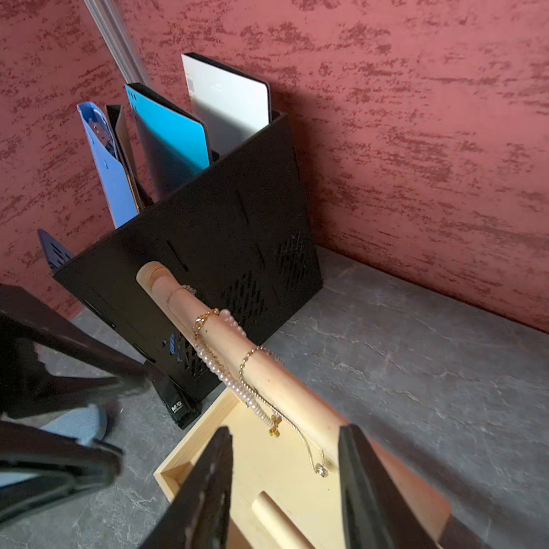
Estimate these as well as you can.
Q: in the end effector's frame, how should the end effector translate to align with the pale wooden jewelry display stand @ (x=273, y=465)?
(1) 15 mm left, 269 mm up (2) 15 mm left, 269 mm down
2
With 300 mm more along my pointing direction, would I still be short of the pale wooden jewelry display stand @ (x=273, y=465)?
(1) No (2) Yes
1
